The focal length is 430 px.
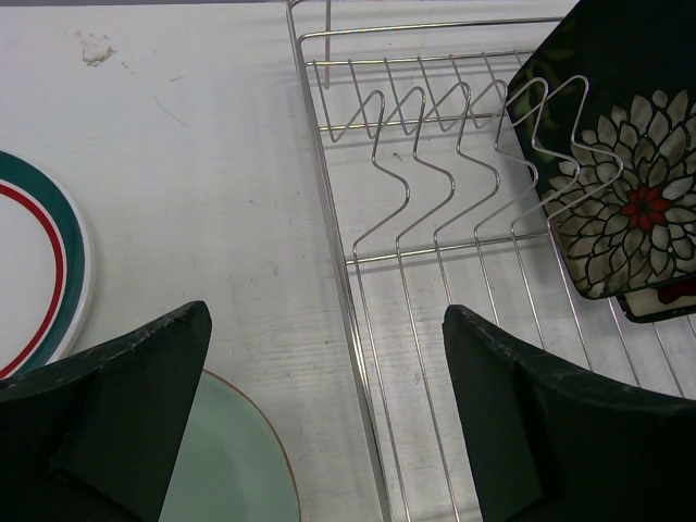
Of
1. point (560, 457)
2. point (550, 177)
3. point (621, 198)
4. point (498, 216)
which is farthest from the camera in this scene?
point (498, 216)

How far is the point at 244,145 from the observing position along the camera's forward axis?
344mm

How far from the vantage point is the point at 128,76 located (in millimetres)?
352

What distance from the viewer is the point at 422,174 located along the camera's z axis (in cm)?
35.4

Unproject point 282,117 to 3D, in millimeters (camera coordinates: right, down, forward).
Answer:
(-48, -123, 355)

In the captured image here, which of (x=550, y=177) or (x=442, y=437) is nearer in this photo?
(x=442, y=437)

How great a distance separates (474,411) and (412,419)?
193mm

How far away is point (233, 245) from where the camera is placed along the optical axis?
1.045 ft

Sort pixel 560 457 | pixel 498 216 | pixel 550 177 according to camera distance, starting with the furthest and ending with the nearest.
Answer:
pixel 498 216
pixel 550 177
pixel 560 457

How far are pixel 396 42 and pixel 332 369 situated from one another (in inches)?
11.73

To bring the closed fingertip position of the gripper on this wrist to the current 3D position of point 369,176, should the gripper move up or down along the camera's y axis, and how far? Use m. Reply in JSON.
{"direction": "up", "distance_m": 0.089}

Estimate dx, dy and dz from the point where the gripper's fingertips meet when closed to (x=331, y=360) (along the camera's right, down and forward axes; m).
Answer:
(-0.001, 0.050, 0.152)

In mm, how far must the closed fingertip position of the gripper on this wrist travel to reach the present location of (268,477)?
163

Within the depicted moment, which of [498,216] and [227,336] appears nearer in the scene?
[227,336]

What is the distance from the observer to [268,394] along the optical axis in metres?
0.290

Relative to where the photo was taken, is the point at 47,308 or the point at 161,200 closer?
the point at 47,308

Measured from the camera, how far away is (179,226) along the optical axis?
0.318 metres

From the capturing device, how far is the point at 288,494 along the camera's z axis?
0.256m

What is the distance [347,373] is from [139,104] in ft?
0.887

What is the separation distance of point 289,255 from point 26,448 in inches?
10.17

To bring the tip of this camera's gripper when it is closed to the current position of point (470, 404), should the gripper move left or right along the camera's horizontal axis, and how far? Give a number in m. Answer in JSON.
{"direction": "right", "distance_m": 0.042}

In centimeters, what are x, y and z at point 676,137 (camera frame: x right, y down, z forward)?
(19.8, -7.5, 24.8)

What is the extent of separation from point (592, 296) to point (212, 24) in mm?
382

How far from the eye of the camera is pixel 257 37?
14.85 inches

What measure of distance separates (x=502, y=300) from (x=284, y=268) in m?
0.169

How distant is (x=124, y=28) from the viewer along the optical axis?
36.5 cm

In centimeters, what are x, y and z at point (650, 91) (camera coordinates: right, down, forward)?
(18.8, -10.5, 25.5)
